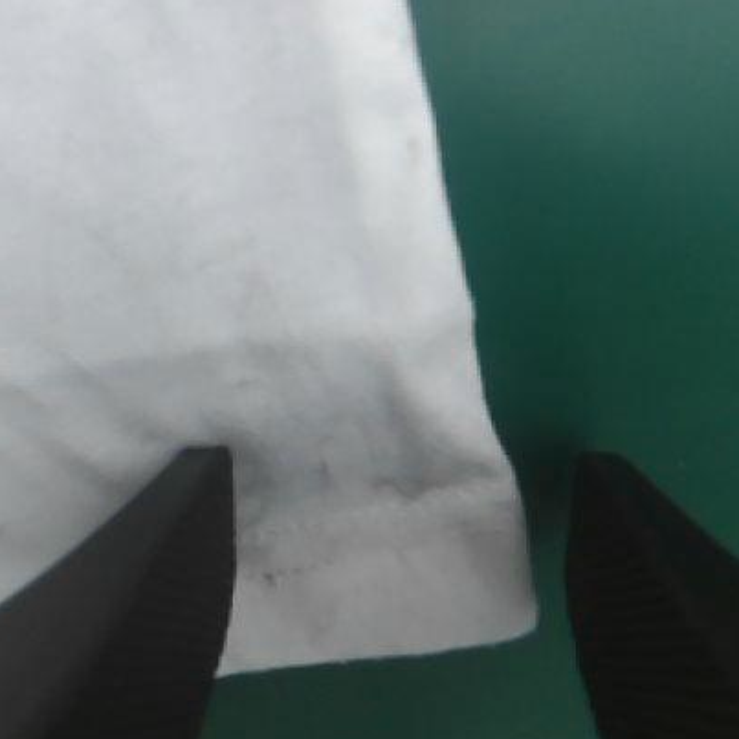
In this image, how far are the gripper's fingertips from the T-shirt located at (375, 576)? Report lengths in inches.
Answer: 0.4 in
